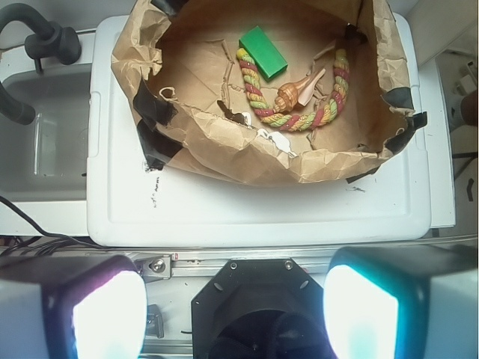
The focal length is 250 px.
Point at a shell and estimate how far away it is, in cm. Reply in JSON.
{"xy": [296, 93], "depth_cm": 28.4}
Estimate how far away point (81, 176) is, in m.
0.303
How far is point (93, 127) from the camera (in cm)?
30.0
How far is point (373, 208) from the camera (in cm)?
28.3
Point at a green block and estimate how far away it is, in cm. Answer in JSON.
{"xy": [263, 51], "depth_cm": 29.2}
